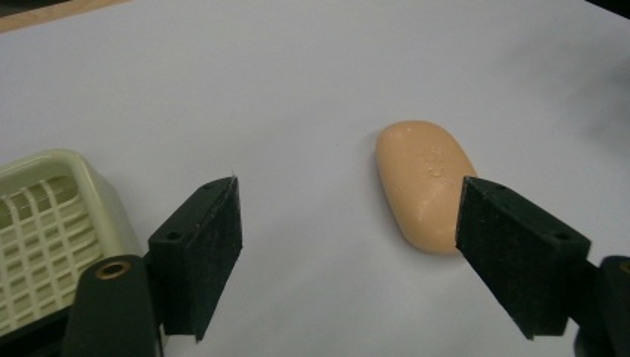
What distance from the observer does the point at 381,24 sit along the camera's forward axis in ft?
1.04

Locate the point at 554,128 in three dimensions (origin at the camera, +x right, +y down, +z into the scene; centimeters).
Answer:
(18.4, -3.7, 24.3)

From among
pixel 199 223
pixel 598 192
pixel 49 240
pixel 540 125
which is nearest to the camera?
pixel 199 223

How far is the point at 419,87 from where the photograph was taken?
264 mm

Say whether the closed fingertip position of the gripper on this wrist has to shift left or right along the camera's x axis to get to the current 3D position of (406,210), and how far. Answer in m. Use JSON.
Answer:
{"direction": "right", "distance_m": 0.040}

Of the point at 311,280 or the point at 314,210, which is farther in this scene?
the point at 314,210

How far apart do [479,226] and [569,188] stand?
17.6cm

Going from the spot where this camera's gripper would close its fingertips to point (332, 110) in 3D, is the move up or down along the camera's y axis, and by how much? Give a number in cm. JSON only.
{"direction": "up", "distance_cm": 5.7}

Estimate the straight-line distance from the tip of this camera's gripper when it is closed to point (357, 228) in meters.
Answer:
0.08

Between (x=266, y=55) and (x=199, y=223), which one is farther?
(x=266, y=55)

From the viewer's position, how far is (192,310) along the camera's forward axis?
0.07 m

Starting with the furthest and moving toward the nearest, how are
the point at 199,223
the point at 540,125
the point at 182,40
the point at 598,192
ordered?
the point at 182,40, the point at 540,125, the point at 598,192, the point at 199,223

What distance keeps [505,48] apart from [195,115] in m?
0.29

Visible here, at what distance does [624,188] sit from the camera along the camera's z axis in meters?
0.21

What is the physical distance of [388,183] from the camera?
0.613ft

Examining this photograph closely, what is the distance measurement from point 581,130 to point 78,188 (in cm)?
34.5

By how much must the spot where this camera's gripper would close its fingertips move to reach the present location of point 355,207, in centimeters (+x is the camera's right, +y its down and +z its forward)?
(1.5, 1.1, 8.4)

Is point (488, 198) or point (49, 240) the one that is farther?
point (49, 240)

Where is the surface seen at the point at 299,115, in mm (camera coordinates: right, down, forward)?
(-10, -46, 239)

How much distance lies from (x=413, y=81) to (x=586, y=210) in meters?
0.15

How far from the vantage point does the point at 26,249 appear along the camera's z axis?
157 millimetres

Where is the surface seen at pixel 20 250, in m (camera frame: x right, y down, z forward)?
(-0.144, 0.036, 0.156)

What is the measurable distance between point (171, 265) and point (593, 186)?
26.2 cm

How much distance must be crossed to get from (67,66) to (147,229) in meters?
0.18

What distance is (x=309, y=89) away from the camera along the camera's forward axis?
256mm

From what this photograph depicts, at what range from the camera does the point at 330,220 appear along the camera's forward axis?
191 mm

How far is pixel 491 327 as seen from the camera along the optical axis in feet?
0.53
